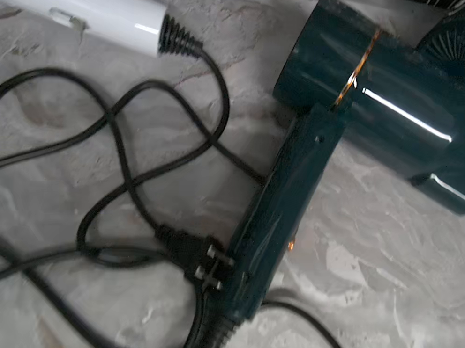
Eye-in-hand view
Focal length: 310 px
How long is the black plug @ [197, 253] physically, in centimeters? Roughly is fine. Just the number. 4
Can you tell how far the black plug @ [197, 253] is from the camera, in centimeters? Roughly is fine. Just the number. 17
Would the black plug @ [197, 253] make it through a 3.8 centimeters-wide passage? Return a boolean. True
